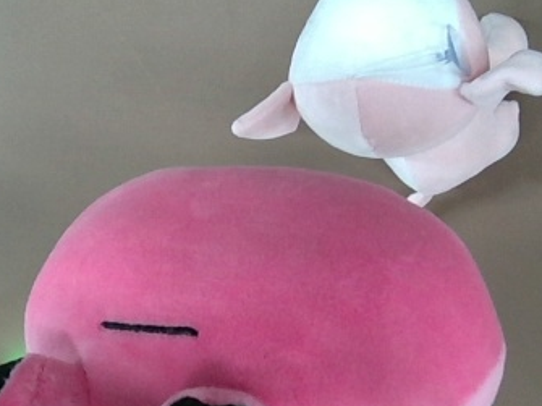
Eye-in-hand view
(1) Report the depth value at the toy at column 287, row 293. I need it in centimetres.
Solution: 18.6 centimetres
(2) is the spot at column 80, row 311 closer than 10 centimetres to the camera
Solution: no
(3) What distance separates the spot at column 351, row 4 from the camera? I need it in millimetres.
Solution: 320 millimetres
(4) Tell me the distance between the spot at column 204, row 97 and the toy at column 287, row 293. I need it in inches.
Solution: 16.3 inches
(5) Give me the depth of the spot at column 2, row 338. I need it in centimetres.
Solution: 84.8 centimetres
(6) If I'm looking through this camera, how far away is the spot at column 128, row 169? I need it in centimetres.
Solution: 64.6 centimetres
